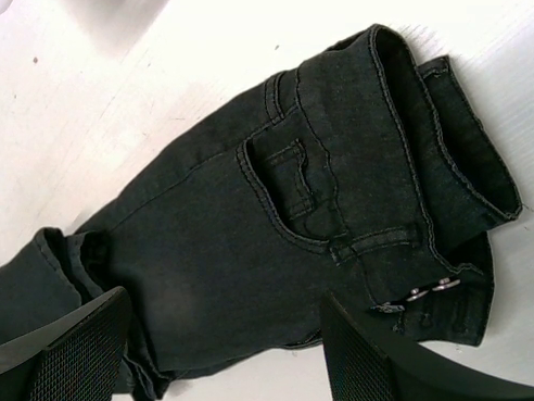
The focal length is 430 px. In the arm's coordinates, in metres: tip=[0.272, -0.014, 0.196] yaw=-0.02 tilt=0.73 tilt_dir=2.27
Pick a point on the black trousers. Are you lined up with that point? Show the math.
Black trousers: pixel (351, 175)
Spot straight below the gripper: (343, 208)
Gap right in the image ≈ 0.003 m
Gap up in the image ≈ 0.021 m
Image right, in the arm's axes = (cos(yaw), sin(yaw)) = (cos(-0.02), sin(-0.02)) = (1.000, -0.020)
Image up, in the arm's axes = (-sin(yaw), cos(yaw)) = (0.020, 1.000)
Move = gap right * image right + gap up * image up = 0.003 * (1.000, -0.020) + 0.021 * (0.020, 1.000) = (0.003, 0.021) m
Target = tip + move = (0.272, -0.014) + (0.003, 0.021) = (0.275, 0.007) m
Length of the move = sqrt(0.003^2 + 0.021^2) = 0.021 m
Lined up (within 0.02 m)? 0.021 >= 0.02, so no
